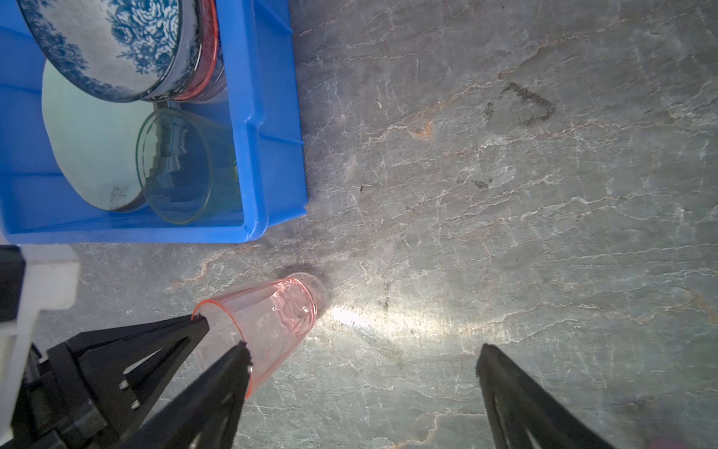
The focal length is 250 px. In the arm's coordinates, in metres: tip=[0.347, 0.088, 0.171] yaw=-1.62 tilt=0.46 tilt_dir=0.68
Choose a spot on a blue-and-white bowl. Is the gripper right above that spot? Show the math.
Blue-and-white bowl: pixel (123, 47)
Going straight down, the gripper lands at: (411, 250)
Error right in the picture ≈ -0.218 m
Error up in the picture ≈ 0.160 m
Picture right, in the arm's axes = (cos(yaw), sin(yaw)) = (cos(-1.62), sin(-1.62)) = (-0.049, -0.999)
Picture up, in the arm's axes = (-sin(yaw), cos(yaw)) = (0.999, -0.049)
Move = error right × picture right + error up × picture up = -0.218 × (-0.049, -0.999) + 0.160 × (0.999, -0.049) = (0.171, 0.210) m
Target = tip + move = (0.347, 0.088) + (0.171, 0.210) = (0.518, 0.298) m
Length of the move = √(0.171² + 0.210²) = 0.271 m
Lined up (within 0.02 m)? 0.271 ≥ 0.02, so no
